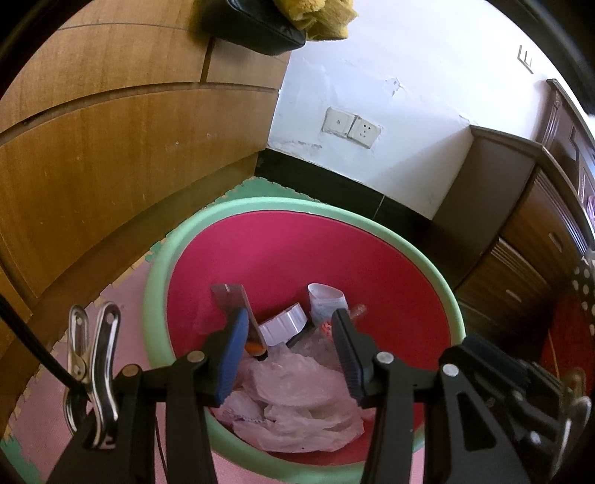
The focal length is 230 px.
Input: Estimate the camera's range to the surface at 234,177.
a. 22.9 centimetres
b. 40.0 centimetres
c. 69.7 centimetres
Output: c
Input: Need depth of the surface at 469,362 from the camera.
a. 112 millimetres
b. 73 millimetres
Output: b
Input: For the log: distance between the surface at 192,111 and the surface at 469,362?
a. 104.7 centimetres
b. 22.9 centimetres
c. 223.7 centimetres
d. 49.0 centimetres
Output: d
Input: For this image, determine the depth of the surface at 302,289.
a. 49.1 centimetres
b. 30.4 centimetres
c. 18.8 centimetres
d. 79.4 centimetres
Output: b
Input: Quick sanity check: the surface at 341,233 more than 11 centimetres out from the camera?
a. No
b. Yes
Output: b
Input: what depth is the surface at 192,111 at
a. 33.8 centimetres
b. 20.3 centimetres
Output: a
